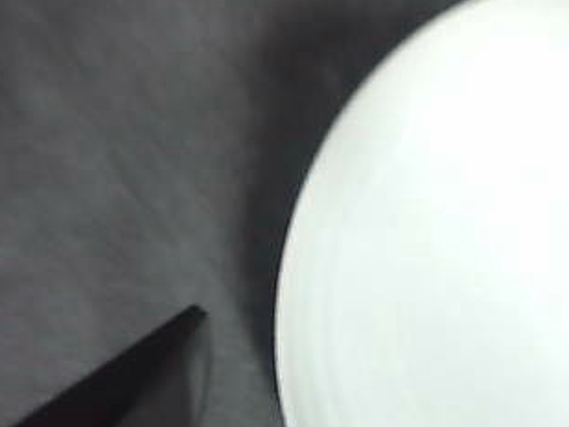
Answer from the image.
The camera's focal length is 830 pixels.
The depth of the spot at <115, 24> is 0.259 metres.
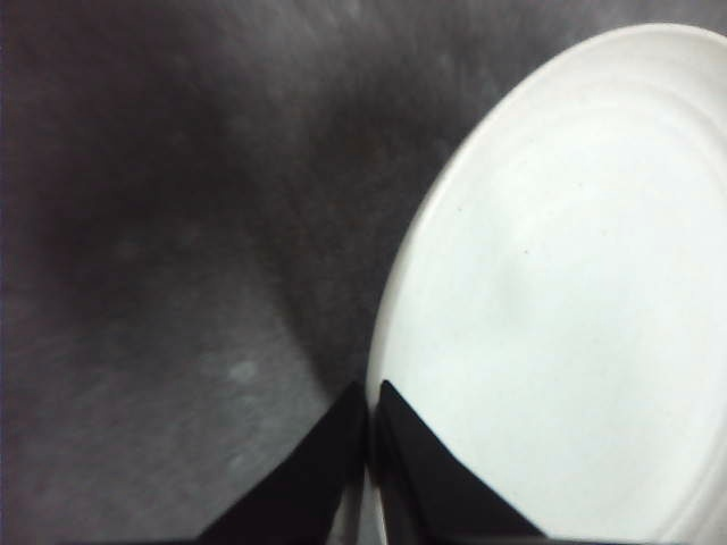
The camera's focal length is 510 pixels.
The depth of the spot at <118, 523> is 0.167 metres.
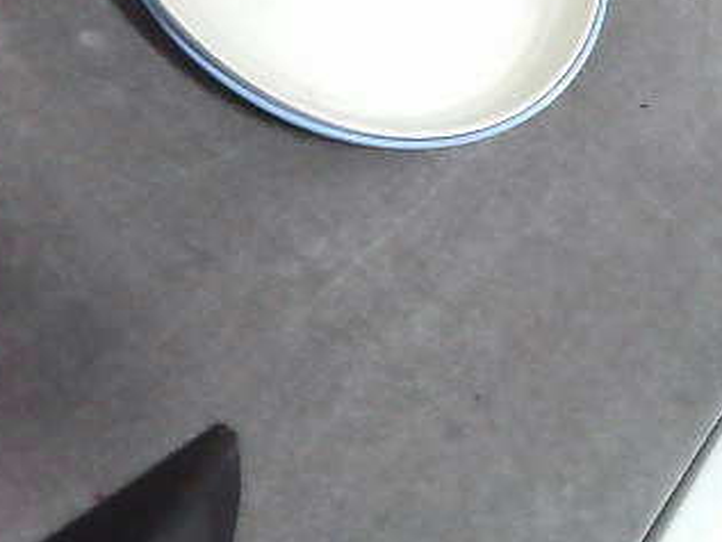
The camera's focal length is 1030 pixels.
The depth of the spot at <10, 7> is 0.349 metres.
